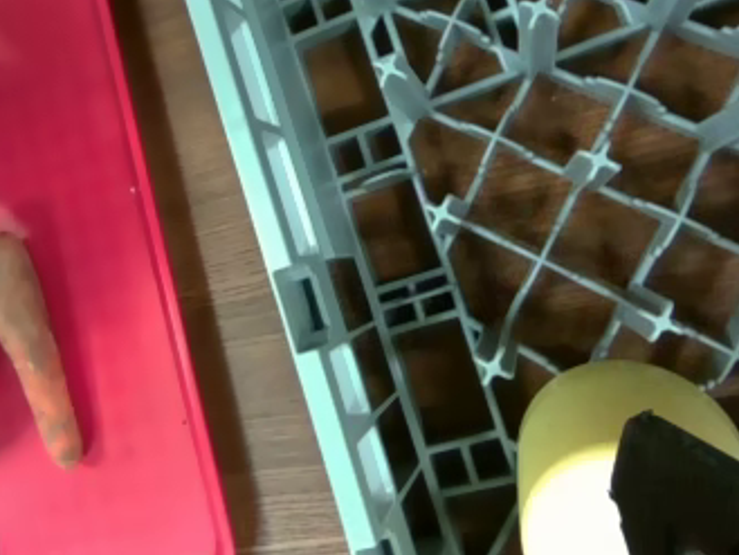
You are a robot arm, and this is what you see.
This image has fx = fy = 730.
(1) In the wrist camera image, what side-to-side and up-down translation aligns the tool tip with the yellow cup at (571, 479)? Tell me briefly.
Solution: Just 79 millimeters right and 81 millimeters down.
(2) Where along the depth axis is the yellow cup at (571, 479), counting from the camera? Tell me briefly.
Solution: Roughly 193 millimeters from the viewpoint.
